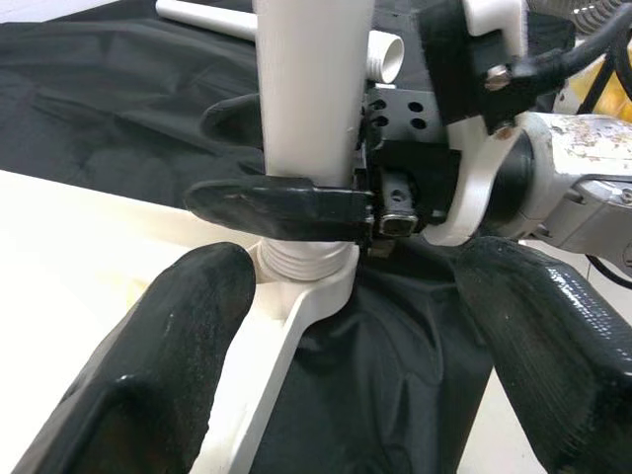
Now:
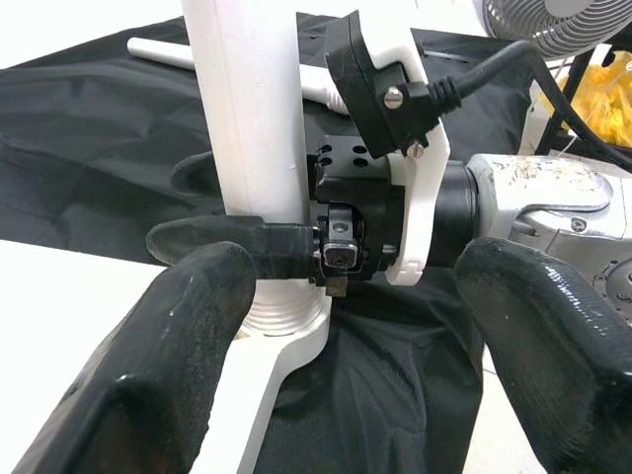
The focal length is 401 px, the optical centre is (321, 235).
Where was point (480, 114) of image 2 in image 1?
hidden
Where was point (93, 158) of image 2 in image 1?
[121, 110]
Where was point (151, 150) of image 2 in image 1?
[179, 105]
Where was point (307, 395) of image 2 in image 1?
[326, 341]
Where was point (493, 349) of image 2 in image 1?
on the gripper
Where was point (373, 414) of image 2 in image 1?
[391, 362]
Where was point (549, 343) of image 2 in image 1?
on the gripper
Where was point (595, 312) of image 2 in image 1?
on the gripper
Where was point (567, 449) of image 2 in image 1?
on the gripper
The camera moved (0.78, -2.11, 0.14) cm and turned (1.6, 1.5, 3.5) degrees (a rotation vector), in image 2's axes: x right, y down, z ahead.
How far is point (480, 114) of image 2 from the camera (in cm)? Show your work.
Same point in image 1: hidden, so can't triangulate
Depth by eye ≈ 38.7 cm
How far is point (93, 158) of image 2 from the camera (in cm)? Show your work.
Same point in image 1: (121, 110)
Lens distortion: small
Without the rotation = (121, 110) rotated by (-1.6, -1.5, -3.5) degrees = (102, 133)
Shift in y = 133 - 158 = -25 px
Pixels from centre = 133 - 235 = -102 px
Depth = (focal length * move down - pixels from centre * move ahead) / shift = (401 * (-2.11) - (-102) * 0.14) / (-25) = (-846.11 - (-14.28)) / (-25) = -831.83 / (-25) = 33.3 cm
